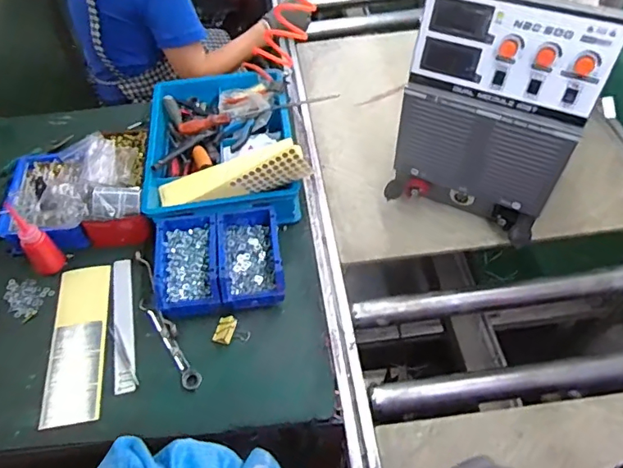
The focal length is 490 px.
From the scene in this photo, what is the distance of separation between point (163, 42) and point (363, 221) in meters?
0.69

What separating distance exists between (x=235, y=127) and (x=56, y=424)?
607 millimetres

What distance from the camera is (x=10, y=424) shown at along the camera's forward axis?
27.37 inches

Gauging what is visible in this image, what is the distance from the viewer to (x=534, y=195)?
82.3 cm

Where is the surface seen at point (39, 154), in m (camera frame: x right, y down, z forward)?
(-0.538, -0.157, 0.954)

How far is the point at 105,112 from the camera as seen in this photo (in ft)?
3.73

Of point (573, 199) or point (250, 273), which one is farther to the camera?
point (573, 199)

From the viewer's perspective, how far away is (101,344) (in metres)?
0.78

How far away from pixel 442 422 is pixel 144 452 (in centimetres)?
48.8

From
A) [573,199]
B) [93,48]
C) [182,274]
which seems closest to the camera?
[182,274]

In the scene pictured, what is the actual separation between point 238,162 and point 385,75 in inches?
19.82

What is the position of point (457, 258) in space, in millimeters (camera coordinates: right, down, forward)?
(330, 55, 1127)

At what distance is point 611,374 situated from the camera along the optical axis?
821 millimetres

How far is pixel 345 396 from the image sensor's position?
29.39 inches

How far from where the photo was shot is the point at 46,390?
0.73 metres

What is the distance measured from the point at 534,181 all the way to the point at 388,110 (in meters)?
0.41

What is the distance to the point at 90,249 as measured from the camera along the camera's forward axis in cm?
89.1

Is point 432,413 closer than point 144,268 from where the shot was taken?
Yes

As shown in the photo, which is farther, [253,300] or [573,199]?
[573,199]

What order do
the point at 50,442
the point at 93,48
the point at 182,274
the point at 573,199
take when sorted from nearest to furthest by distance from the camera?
the point at 50,442
the point at 182,274
the point at 573,199
the point at 93,48

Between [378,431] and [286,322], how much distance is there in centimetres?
21.4

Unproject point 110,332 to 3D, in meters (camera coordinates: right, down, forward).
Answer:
(-0.328, 0.159, 0.790)

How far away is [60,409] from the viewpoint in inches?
28.33
